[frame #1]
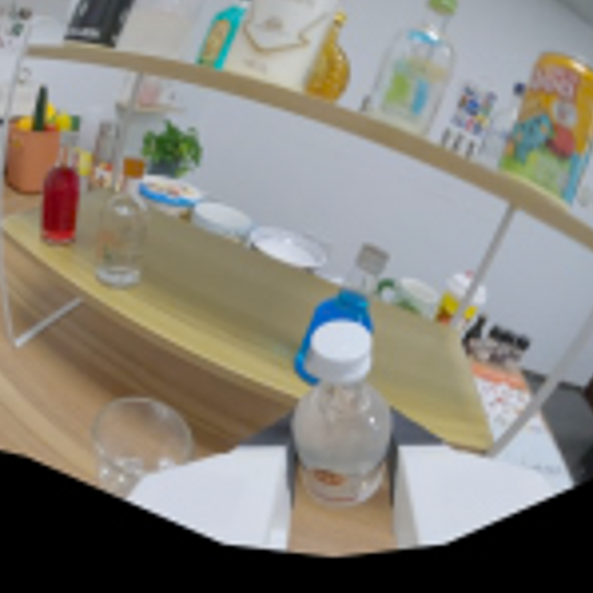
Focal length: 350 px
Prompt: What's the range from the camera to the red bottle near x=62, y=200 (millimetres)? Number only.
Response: 236

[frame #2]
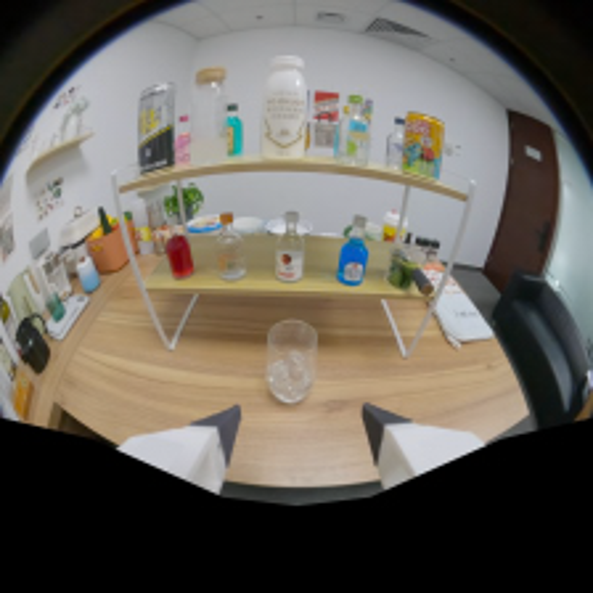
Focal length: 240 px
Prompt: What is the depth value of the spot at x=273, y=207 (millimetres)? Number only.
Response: 2017

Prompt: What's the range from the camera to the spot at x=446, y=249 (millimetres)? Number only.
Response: 2225

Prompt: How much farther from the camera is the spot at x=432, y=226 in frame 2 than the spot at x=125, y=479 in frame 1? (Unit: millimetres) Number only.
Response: 1915

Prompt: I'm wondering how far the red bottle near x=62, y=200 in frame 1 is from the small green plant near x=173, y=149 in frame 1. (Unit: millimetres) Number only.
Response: 1243

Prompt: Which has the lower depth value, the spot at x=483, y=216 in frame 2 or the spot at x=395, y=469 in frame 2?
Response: spot at x=395, y=469 in frame 2

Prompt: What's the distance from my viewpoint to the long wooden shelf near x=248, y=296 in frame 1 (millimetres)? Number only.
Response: 309

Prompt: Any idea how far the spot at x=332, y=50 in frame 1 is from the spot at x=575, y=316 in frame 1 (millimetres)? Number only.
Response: 2628

